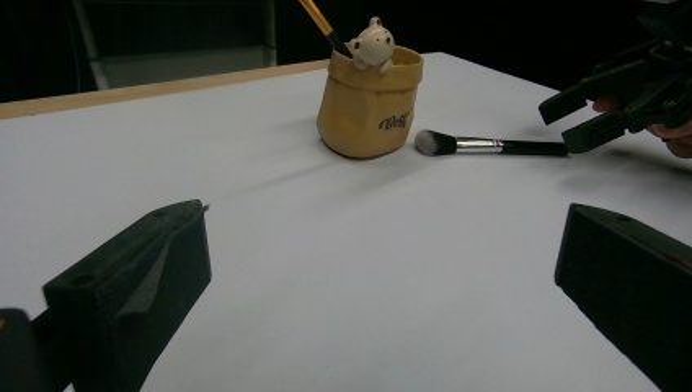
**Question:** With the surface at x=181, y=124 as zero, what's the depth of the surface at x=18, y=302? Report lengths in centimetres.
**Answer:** -15.9

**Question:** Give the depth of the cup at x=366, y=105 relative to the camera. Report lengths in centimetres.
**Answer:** 27.0

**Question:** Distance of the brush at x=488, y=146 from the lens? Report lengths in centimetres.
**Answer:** 32.3

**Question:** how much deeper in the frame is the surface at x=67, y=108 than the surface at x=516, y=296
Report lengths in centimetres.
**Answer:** 13.8

